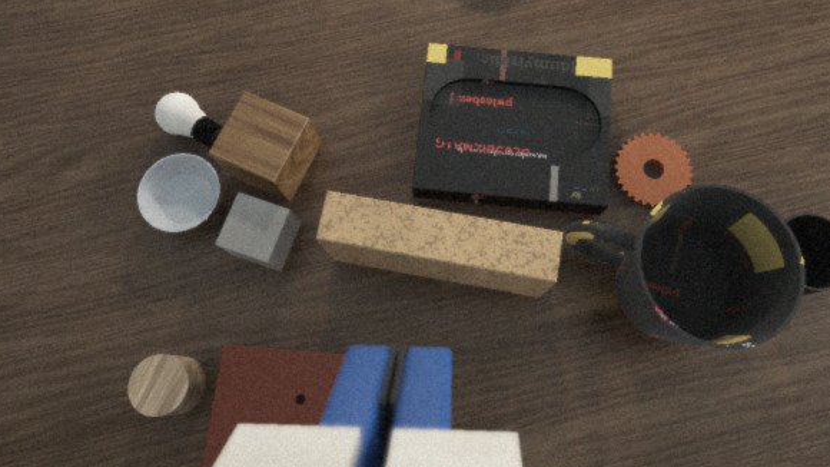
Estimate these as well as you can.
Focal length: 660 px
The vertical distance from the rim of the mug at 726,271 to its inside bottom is 0.072 m.
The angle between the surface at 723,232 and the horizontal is 84 deg.
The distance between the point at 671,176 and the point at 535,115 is 0.098 m.
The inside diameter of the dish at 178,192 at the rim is 0.050 m.
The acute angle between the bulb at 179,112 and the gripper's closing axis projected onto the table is 30 deg.
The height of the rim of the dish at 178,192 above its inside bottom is 0.014 m.
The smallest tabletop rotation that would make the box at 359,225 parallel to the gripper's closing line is 9 deg.
